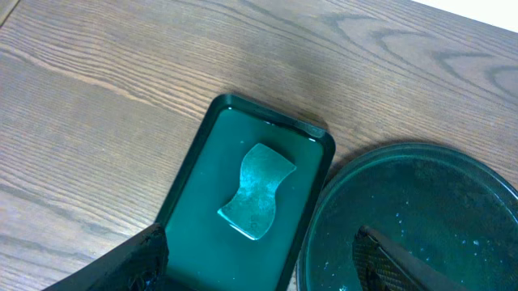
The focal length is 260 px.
Question: Work out where to send the fingers, relative to themselves, to reach the wet green tray near (220,261). Measure in inches. Return JSON. Positive means right and up and forward.
Answer: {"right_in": -2.2, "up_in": -9.0, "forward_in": 7.2}

Question: Along the approach direction, how far is the green sponge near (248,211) past the fingertips? Measure in inches. Return JSON.
Answer: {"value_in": 8.4}

Question: What lateral offset separates the green sponge from the gripper's fingertips? Measure in inches. Return JSON. Use signs: + is right.
Answer: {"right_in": -0.6}

